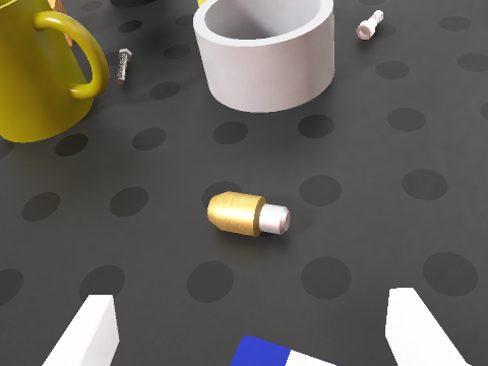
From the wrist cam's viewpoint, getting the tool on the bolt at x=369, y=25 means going up.
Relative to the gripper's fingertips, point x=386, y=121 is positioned 0.083 m right, 0.017 m up and 0.161 m forward.
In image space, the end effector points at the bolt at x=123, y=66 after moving up.
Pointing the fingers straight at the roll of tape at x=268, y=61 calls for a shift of 0.012 m right and 0.051 m up.
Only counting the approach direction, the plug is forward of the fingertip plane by 0.089 m.
